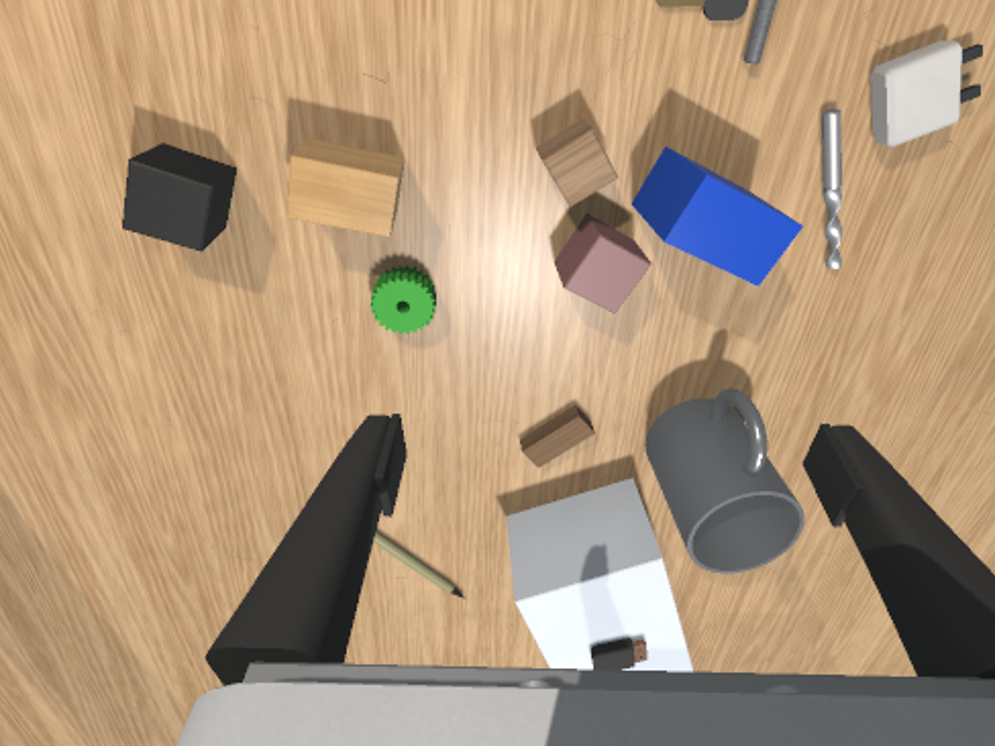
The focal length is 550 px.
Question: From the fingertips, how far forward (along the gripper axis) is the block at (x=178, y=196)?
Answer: Roughly 154 mm ahead of the tips.

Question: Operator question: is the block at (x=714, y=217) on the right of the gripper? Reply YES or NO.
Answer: YES

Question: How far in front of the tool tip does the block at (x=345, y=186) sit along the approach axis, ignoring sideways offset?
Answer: Something like 162 mm.

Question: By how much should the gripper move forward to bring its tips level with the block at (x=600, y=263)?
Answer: I'd say 175 mm.

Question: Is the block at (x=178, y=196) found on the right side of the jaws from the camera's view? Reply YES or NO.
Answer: NO

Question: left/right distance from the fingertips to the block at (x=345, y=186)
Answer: 109 mm to the left to line up with the block at (x=345, y=186).

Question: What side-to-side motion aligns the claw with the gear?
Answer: My estimate is 93 mm to the left.

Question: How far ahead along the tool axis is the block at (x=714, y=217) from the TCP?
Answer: Still 163 mm.

